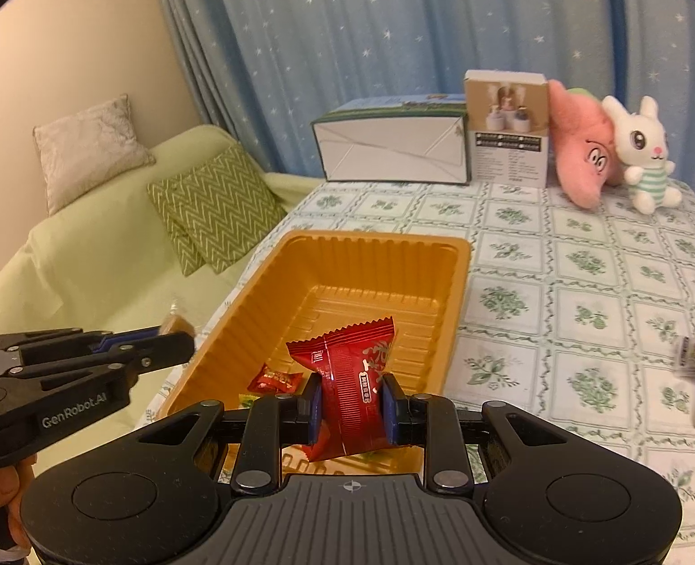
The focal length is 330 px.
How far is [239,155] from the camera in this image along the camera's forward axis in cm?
118.6

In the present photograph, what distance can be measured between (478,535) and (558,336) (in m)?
0.306

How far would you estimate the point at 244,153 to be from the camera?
3.919 feet

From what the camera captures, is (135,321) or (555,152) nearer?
(555,152)

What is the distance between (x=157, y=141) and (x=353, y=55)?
954 millimetres

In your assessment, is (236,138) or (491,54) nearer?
(491,54)

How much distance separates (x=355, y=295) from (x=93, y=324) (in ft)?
3.716

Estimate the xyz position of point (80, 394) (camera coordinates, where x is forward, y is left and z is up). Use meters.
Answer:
(0.096, 0.104, -0.041)

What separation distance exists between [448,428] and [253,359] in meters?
0.283

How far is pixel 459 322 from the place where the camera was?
328mm

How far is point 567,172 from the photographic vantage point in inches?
16.72

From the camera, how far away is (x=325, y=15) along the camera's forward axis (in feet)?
2.523

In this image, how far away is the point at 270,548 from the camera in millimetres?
38

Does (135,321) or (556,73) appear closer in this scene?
(556,73)

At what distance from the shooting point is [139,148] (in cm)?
102.5

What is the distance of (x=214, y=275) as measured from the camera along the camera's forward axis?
3.653 feet

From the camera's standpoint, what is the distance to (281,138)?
124.7 centimetres

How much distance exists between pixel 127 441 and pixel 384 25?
3.148 feet

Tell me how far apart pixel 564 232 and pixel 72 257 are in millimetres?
1339

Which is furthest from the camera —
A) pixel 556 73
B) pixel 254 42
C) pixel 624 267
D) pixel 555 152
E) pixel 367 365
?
pixel 254 42

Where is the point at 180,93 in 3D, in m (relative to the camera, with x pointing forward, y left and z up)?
(1.267, 0.777, 0.899)

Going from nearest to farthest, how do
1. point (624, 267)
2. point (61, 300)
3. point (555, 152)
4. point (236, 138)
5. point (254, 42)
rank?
1. point (624, 267)
2. point (555, 152)
3. point (61, 300)
4. point (254, 42)
5. point (236, 138)

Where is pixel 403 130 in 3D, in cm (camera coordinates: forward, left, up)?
(51.4, -9.1, 25.1)
